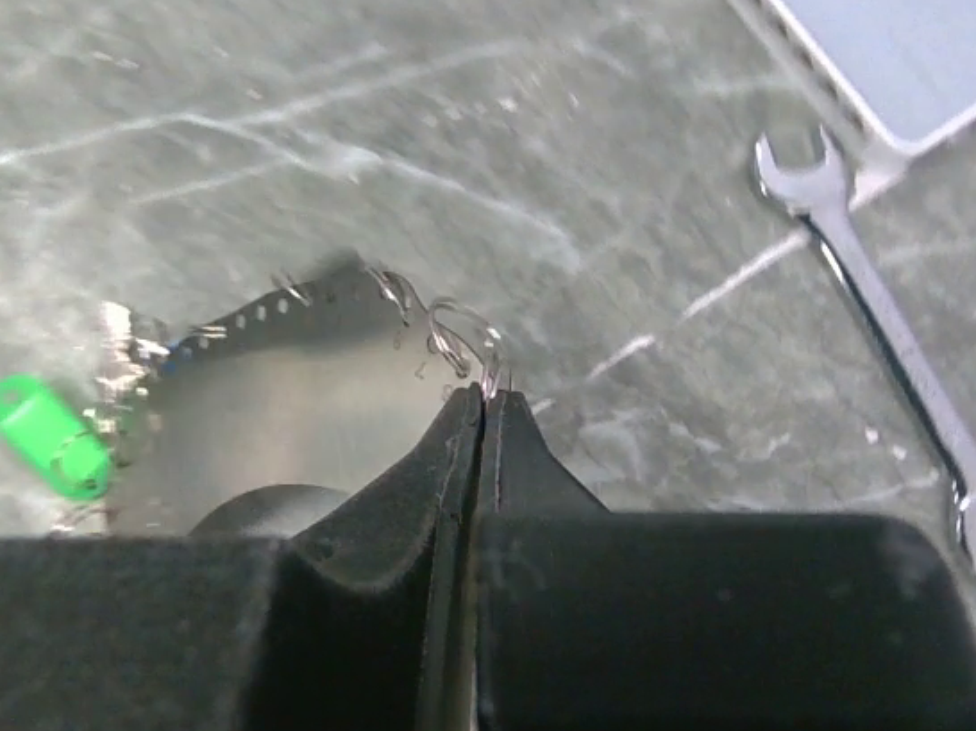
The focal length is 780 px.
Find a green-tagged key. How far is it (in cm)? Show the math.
Pixel: (31, 417)
Endpoints: (26, 461), (76, 411)
Size in pixels = √((76 − 26)² + (461 − 411)²) = 71 px
True size ≈ 2.3 cm
Depth = focal length × true size ÷ size in pixels = 780 × 2.3 ÷ 71 = 25.3 cm
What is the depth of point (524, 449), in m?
0.109
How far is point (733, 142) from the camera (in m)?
0.285
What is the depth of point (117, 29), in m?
0.296
